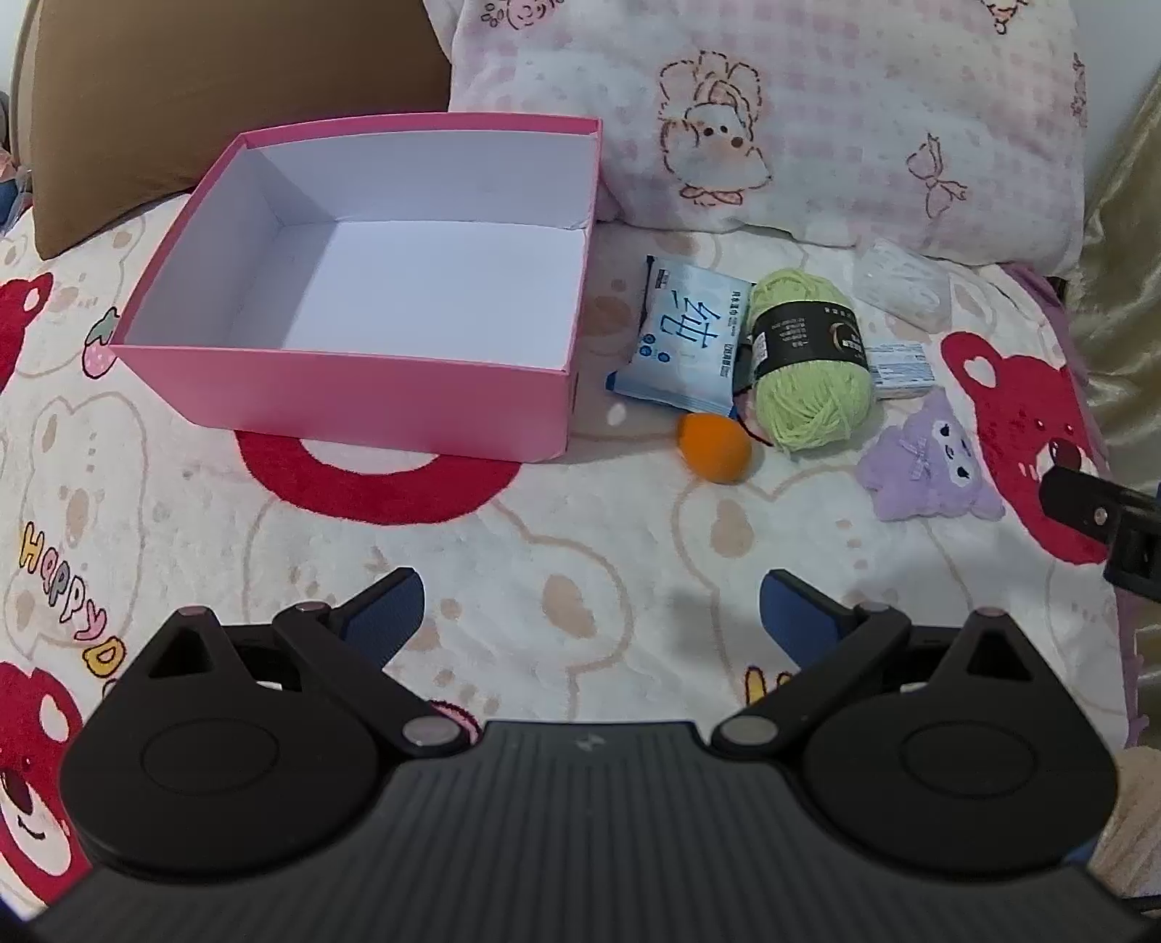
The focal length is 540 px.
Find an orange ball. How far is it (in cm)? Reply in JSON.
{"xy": [715, 448], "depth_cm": 31.7}
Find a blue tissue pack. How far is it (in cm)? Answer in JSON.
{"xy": [683, 334], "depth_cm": 35.3}
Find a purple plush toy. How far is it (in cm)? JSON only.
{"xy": [926, 461], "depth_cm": 30.8}
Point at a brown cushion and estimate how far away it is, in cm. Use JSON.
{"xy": [182, 102], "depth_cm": 33.2}
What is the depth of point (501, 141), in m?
0.330
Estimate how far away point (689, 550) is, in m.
0.312
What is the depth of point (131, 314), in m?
0.240
